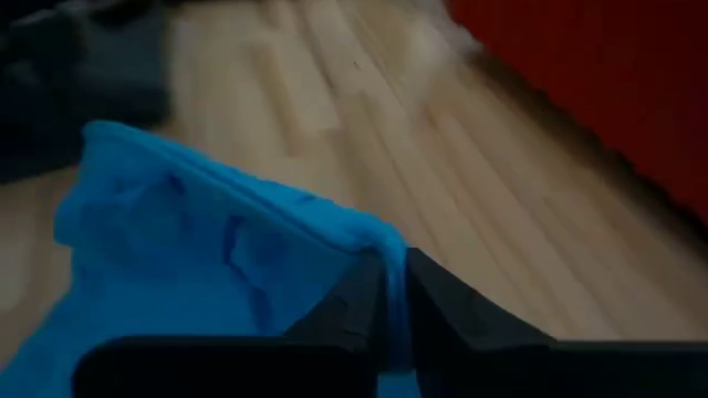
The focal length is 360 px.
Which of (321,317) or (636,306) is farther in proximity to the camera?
(636,306)

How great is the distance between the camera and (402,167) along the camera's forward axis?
1.132ft

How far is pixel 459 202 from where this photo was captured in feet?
1.061

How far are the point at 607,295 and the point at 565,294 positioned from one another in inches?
1.34

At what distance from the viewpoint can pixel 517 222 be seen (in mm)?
314

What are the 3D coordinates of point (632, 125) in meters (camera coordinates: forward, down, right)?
(0.310, -0.066, 0.239)

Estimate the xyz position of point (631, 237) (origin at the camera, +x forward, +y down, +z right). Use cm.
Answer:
(31.1, 3.1, 23.9)

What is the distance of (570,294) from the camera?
0.277 m

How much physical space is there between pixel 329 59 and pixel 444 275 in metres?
0.411

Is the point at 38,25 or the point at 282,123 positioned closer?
the point at 38,25

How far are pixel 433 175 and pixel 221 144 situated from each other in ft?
0.676

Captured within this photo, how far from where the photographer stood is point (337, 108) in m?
0.389

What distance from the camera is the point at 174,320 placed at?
0.750 ft

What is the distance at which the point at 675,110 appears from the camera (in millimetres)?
278

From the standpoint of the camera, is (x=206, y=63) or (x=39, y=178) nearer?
(x=39, y=178)

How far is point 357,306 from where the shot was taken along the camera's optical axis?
6.9cm

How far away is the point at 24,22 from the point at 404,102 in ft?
1.026

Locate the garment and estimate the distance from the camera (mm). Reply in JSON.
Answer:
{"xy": [382, 245], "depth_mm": 105}
